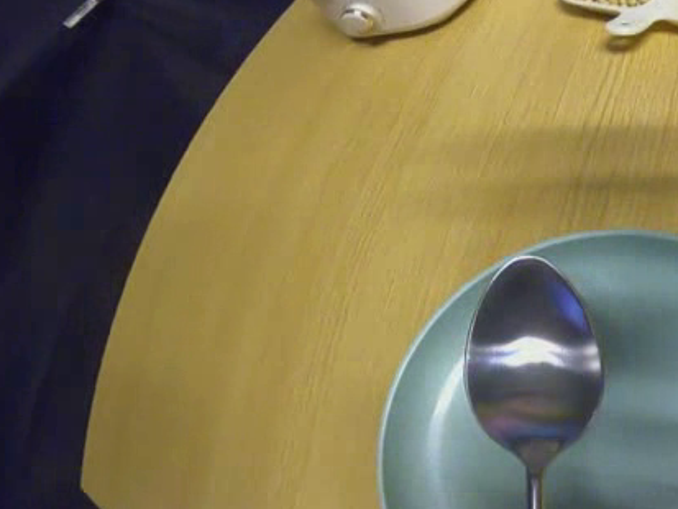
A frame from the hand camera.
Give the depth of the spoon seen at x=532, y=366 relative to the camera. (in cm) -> Approx. 13.9 centimeters.
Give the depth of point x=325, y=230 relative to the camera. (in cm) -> Approx. 36.8 centimeters.
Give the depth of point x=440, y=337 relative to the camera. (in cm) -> Approx. 23.9 centimeters.
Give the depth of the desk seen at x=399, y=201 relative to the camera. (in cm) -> Approx. 33.7 centimeters.
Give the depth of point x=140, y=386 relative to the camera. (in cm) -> Approx. 45.2 centimeters.
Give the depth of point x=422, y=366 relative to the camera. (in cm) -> Approx. 23.9 centimeters.
